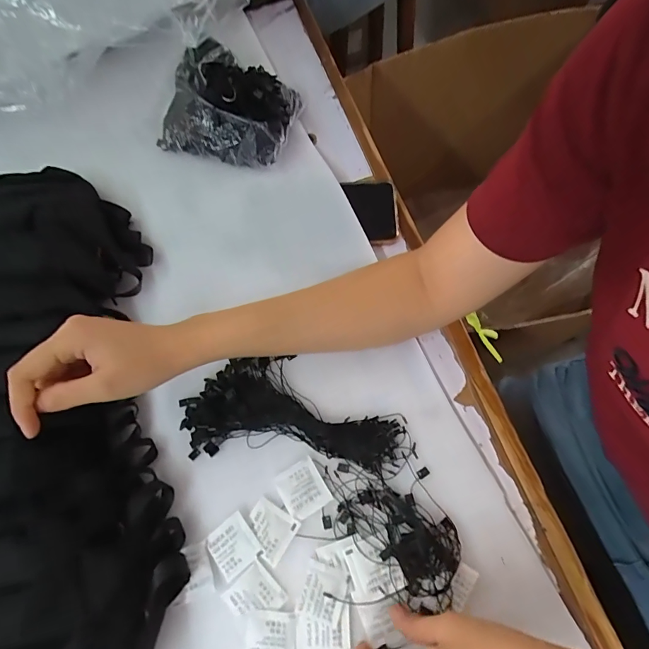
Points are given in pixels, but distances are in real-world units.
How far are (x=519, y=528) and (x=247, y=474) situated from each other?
0.24 m

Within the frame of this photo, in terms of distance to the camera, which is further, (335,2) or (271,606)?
(335,2)

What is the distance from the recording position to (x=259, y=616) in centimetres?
32.5

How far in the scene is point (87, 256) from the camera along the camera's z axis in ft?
1.30

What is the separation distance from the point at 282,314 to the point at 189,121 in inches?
10.64

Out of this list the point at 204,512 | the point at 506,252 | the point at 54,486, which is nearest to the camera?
the point at 506,252

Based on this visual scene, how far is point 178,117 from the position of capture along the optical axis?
458 mm

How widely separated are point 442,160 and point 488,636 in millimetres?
1077

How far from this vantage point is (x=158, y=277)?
1.475 ft

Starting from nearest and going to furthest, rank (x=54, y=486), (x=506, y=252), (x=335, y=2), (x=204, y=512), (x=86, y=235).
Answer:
(x=506, y=252)
(x=54, y=486)
(x=204, y=512)
(x=86, y=235)
(x=335, y=2)

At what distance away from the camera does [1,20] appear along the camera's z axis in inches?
15.31

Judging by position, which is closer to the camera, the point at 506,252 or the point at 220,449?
the point at 506,252

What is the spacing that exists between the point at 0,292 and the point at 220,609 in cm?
32.1

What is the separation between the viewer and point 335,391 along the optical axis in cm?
38.1

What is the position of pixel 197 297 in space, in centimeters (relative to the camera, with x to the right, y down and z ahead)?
(-14.7, -3.2, 47.3)

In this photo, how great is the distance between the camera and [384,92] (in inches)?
34.04

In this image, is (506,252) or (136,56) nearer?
(506,252)

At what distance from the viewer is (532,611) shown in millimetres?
315

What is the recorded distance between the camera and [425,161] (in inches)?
42.42

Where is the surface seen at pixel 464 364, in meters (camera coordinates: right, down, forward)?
(0.135, 0.038, 0.390)

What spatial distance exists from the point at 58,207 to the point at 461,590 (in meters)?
0.49

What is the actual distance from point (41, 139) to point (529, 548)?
658 mm

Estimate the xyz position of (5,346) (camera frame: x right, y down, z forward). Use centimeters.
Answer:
(-26.2, 1.8, 33.4)
